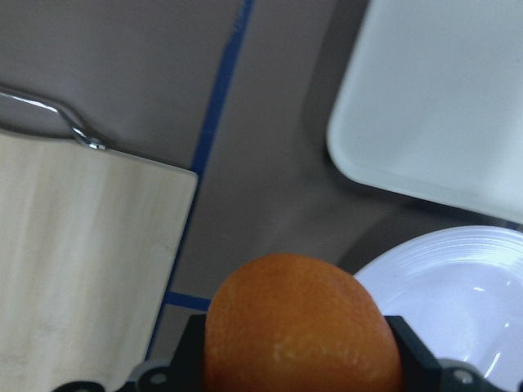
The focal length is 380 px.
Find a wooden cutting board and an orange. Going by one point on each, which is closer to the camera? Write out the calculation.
Wooden cutting board: pixel (93, 220), depth ≈ 23.6 cm
Orange: pixel (292, 326), depth ≈ 10.9 cm
Compare the depths: 10.9 < 23.6
Closer: orange
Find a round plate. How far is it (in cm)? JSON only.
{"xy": [453, 281], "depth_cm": 27.0}
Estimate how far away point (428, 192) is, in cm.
26.3
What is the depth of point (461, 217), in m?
0.278
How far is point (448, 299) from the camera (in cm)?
28.1
